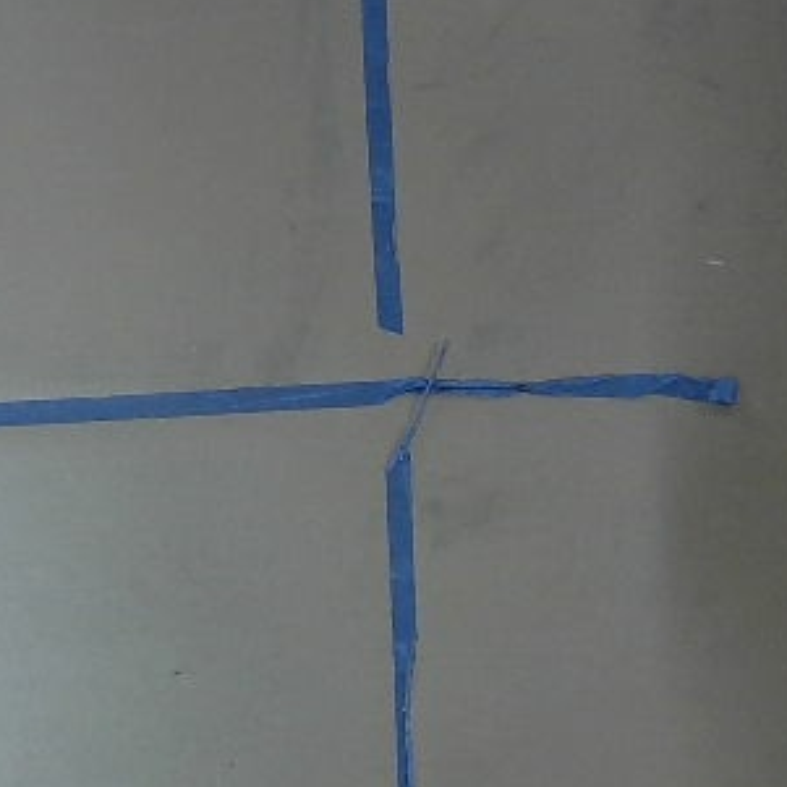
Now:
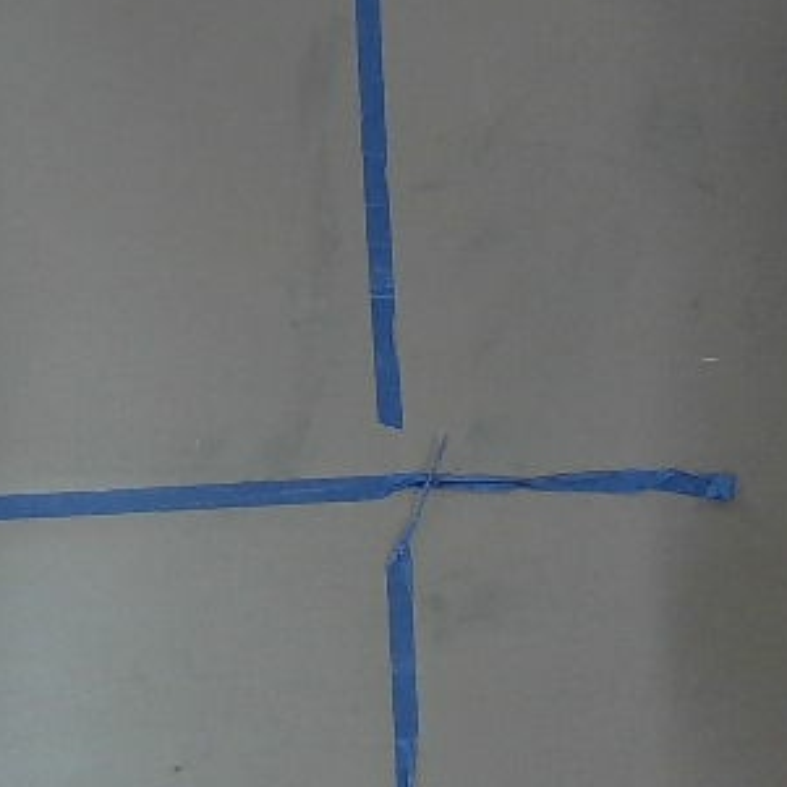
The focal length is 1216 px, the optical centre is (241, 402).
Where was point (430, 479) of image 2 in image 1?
[430, 384]
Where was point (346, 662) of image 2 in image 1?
[345, 567]
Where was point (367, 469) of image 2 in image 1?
[366, 374]
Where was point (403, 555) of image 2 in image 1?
[403, 460]
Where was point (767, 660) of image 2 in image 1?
[766, 564]
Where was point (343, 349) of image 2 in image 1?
[343, 252]
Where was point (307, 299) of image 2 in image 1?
[306, 201]
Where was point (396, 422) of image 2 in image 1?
[396, 326]
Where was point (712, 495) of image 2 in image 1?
[714, 400]
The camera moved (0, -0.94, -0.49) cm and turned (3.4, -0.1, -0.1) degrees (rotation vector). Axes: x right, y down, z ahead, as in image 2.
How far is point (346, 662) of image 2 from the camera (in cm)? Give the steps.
In image 1: (345, 567)
Lens distortion: small
With the camera's turn undone = (345, 567) rotated by (-3.4, 0.1, 0.1) degrees = (348, 641)
Disparity in y = 641 − 662 = -21 px
Pixels from centre = 641 − 402 = 239 px
Depth = (focal length × move down − pixels from centre × move ahead) / disparity = (1216 × (-0.94) − 239 × (-0.49)) / (-21) = (-1143.04 − (-117.11)) / (-21) = -1025.93 / (-21) = 48.9 cm
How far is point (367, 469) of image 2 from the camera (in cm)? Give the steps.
In image 1: (366, 374)
Lens distortion: small
With the camera's turn undone = (366, 374) rotated by (-3.4, 0.1, 0.1) degrees = (368, 446)
Disparity in y = 446 − 469 = -23 px
Pixels from centre = 446 − 402 = 44 px
Depth = (focal length × move down − pixels from centre × move ahead) / disparity = (1216 × (-0.94) − 44 × (-0.49)) / (-23) = (-1143.04 − (-21.56)) / (-23) = -1121.48 / (-23) = 48.8 cm
